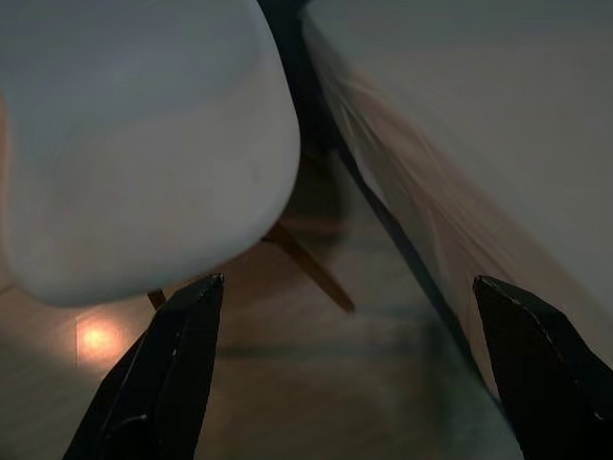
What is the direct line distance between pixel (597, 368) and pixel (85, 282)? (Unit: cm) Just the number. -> 53.6
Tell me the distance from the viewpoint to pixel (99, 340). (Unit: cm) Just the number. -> 96.0
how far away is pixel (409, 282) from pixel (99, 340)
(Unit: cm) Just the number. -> 70.4
